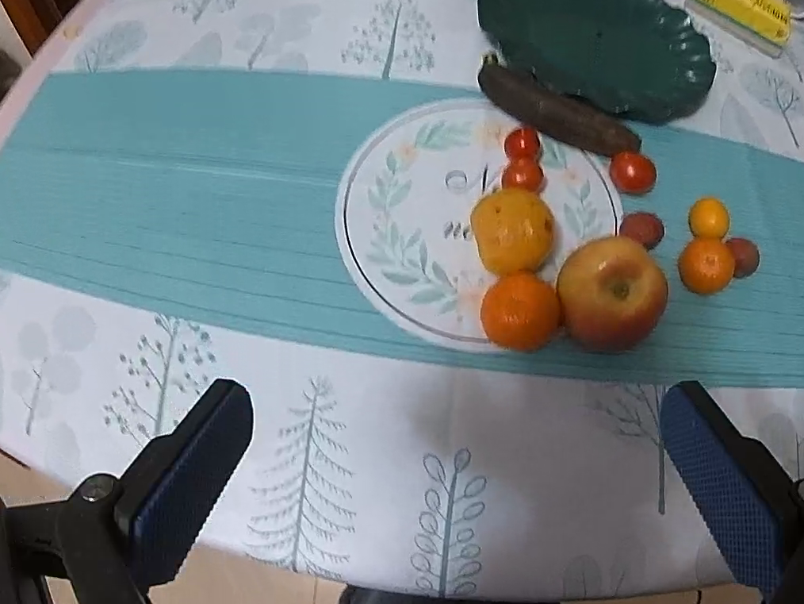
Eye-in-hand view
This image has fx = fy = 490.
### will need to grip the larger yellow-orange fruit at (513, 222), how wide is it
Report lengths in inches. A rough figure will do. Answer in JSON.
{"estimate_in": 2}

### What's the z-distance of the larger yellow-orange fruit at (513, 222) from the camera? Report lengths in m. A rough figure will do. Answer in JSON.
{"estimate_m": 0.28}

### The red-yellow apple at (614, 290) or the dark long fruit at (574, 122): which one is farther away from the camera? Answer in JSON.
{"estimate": "dark long fruit"}

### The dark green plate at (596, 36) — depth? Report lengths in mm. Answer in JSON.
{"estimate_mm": 438}

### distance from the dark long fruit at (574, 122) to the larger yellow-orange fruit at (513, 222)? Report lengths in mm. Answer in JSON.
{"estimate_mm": 119}

